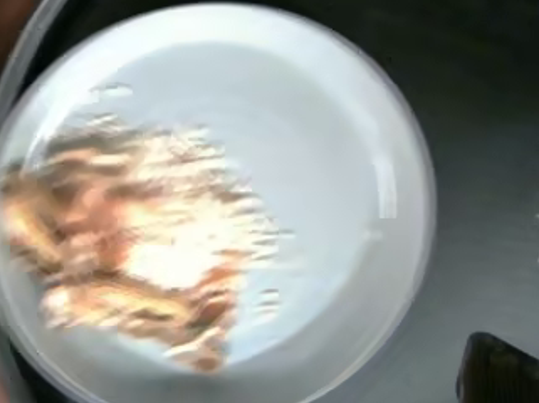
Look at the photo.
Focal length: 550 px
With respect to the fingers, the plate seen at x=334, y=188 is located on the right.
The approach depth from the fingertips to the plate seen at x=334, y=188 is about 152 millimeters.
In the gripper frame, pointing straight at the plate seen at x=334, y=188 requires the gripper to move down.
